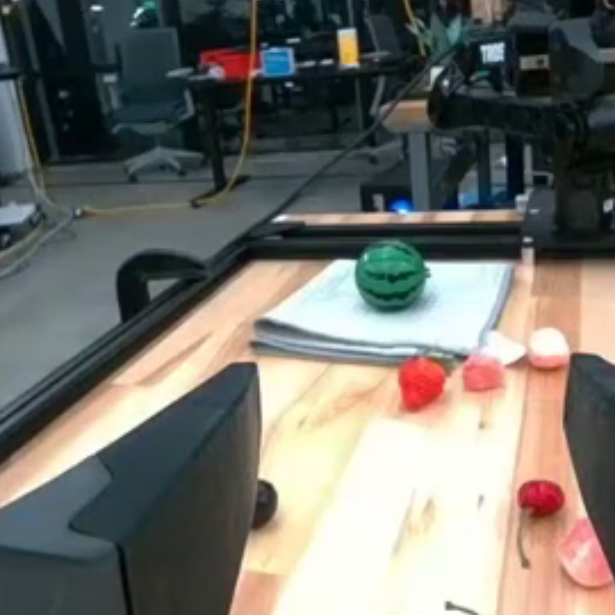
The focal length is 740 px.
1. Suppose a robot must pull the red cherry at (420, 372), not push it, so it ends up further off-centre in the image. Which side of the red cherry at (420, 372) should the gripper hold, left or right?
right
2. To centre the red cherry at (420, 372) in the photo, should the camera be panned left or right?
right
